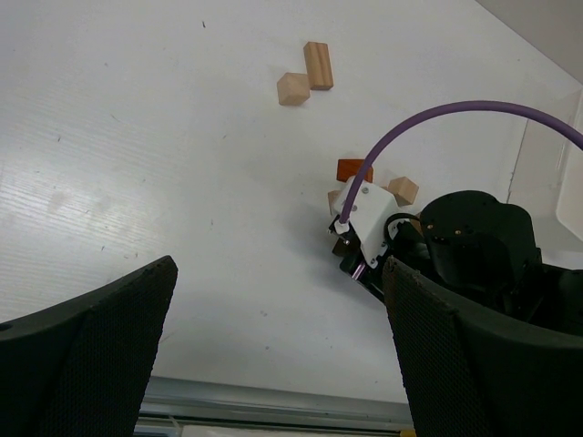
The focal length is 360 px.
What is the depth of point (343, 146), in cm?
48.7
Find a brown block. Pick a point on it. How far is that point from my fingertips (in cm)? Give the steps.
Where the fingertips would meet: at (276, 261), depth ≈ 14.9 cm
Brown block: at (316, 55), depth ≈ 46.2 cm
Ahead = object depth − fingertip depth = 46.2 − 14.9 = 31.3 cm
Right of the fingertips ≈ 3.9 cm
Down from the fingertips ≈ -23.3 cm
Straight-line distance = √(ahead² + right² + down²) = √(31.3² + 3.9² + (-23.3)²) = 39.2 cm
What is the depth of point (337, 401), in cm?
45.5
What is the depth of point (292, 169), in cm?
45.1
